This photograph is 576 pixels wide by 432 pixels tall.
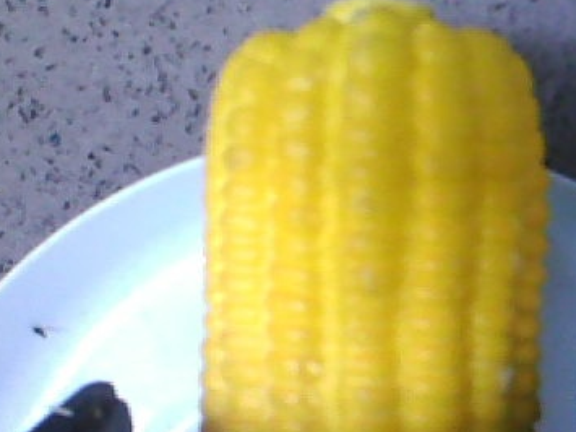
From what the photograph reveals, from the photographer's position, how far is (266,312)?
10.2 cm

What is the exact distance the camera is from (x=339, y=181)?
9.8cm

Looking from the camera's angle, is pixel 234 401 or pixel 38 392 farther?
pixel 38 392

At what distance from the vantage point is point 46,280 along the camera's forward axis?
162 mm

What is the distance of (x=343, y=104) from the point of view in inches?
3.89

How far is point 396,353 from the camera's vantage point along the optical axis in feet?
0.317

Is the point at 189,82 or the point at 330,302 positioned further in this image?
the point at 189,82

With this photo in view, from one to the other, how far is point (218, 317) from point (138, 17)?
101 millimetres

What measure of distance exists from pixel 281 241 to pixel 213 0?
97mm

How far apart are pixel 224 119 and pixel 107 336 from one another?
7.8 centimetres

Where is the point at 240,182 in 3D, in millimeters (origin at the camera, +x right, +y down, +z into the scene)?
(-6, -4, 104)

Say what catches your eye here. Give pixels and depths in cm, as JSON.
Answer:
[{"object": "corn", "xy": [377, 315], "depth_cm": 9.7}]

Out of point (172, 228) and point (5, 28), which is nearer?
point (172, 228)

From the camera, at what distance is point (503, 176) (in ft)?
0.318

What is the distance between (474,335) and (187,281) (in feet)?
0.267

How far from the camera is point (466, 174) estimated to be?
9.6 centimetres

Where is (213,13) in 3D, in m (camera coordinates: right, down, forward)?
(-0.017, -0.045, 0.181)

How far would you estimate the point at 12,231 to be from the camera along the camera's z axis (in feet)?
0.607
